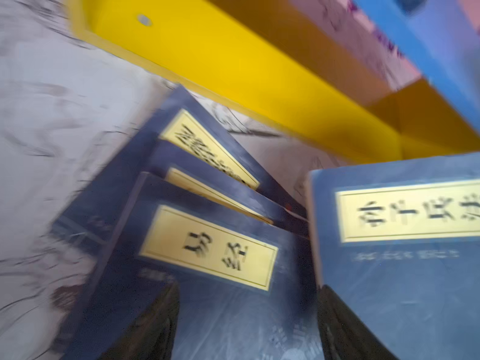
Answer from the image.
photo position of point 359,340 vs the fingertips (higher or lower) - lower
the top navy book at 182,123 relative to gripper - 5.1 cm left, then 5.0 cm up, then 11.0 cm forward
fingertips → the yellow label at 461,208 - 14.5 cm
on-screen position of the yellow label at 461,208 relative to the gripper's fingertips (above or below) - above
